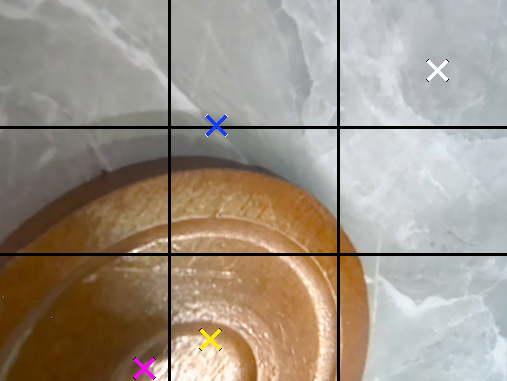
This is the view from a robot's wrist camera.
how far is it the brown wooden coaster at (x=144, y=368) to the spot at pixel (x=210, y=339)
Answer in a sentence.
From the brown wooden coaster at (x=144, y=368) to the spot at pixel (x=210, y=339) it is 1.6 cm.
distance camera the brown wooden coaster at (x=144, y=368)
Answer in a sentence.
The distance from the camera to the brown wooden coaster at (x=144, y=368) comes out to 9.5 cm.
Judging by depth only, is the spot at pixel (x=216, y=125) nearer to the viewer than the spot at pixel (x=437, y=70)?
yes
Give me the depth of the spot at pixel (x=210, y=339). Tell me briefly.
The depth of the spot at pixel (x=210, y=339) is 10.2 cm.
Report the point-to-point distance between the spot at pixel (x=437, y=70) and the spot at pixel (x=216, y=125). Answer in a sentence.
The 3D distance between the spot at pixel (x=437, y=70) and the spot at pixel (x=216, y=125) comes to 7.0 cm.
